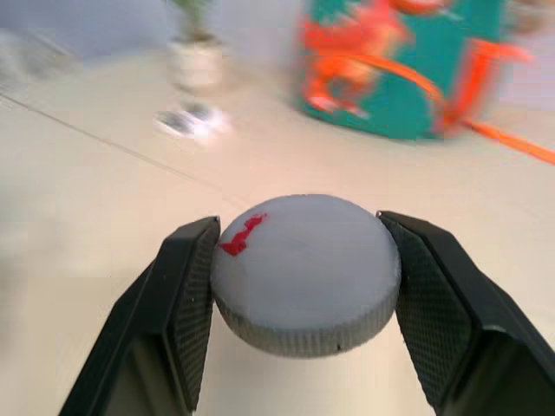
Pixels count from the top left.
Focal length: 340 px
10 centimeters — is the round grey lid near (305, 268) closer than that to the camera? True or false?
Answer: True
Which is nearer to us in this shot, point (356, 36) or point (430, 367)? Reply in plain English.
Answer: point (430, 367)
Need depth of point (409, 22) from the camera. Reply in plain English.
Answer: Looks like 42.1 centimeters.
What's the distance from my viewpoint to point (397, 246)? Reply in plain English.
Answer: Approximately 8.5 centimeters.
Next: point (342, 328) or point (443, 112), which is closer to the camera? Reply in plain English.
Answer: Going with point (342, 328).
